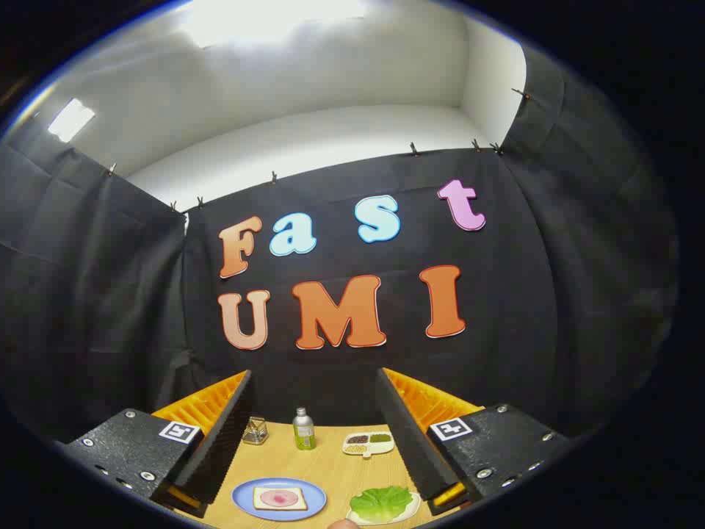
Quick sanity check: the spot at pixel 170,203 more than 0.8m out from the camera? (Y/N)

Y.

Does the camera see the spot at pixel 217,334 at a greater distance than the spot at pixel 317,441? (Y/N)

Y.

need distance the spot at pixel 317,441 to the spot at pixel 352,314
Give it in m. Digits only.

0.577

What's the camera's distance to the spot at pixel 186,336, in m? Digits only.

1.024

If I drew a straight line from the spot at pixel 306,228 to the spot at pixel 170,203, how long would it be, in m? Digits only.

1.030

